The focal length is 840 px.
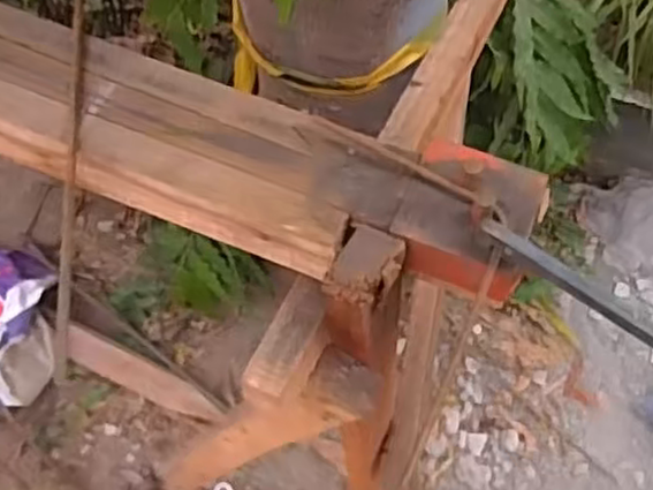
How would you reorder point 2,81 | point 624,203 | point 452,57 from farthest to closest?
point 624,203, point 452,57, point 2,81

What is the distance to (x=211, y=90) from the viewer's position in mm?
708

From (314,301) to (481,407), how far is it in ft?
2.93

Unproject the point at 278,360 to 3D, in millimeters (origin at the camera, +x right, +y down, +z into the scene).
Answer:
(-35, 86, 642)

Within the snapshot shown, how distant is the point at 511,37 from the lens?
3.195 ft

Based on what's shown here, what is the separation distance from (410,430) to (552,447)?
55.3cm

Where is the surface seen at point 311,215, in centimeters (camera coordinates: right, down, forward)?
(-1.0, -2.3, 63.0)

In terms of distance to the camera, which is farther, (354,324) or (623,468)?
(623,468)

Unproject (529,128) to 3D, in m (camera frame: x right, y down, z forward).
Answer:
(0.254, -0.145, 1.018)

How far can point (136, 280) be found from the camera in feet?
5.40

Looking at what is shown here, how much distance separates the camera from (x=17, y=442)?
149.8 centimetres

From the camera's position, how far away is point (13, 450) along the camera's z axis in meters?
1.50

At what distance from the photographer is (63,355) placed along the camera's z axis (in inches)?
60.22

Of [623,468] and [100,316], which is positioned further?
[100,316]

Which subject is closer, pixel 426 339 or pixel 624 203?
pixel 426 339

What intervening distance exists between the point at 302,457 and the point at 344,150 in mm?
915

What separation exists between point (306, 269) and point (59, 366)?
997 millimetres

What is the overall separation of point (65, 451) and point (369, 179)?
1.05 metres

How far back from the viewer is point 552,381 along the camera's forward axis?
1.49 m

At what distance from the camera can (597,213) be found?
5.318 ft

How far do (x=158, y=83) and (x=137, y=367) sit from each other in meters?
0.91

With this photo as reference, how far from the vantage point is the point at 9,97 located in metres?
0.70

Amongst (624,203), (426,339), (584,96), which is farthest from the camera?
(624,203)
